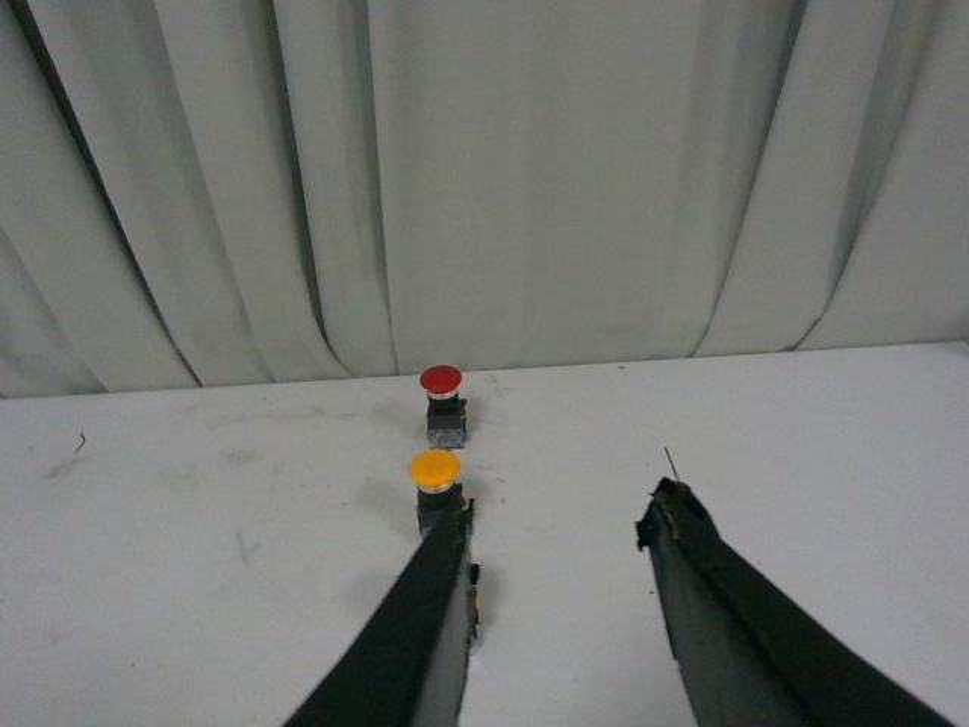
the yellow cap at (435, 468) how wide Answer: Looks like 3 centimetres.
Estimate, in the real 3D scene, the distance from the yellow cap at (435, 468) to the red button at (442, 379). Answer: The distance is about 12 centimetres.
